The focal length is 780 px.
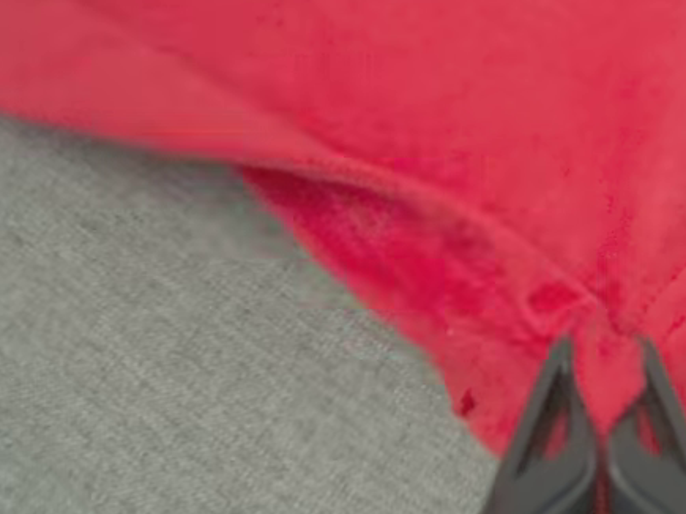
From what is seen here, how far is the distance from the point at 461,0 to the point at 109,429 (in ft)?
0.404

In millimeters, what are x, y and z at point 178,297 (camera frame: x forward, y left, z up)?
(173, 32, -8)

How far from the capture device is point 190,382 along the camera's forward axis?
0.166m

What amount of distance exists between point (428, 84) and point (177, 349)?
0.079m

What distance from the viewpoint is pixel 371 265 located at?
16.5 cm

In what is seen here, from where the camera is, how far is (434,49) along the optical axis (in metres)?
0.188

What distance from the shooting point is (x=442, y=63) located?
186 millimetres

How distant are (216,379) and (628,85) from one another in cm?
11.0

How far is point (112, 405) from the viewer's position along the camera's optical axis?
0.168 meters

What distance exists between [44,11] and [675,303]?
0.159 meters

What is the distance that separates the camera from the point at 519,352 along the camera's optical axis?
146 millimetres

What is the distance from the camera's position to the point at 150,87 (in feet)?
0.617

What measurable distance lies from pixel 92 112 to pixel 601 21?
0.115 meters

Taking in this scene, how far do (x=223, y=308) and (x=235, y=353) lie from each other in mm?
10

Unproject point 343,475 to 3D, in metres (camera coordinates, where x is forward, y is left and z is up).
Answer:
(0.151, 0.000, -0.041)

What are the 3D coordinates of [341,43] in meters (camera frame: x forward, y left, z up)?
(0.193, 0.000, 0.050)

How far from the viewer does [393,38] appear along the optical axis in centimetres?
19.1

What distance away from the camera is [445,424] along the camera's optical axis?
0.150 meters
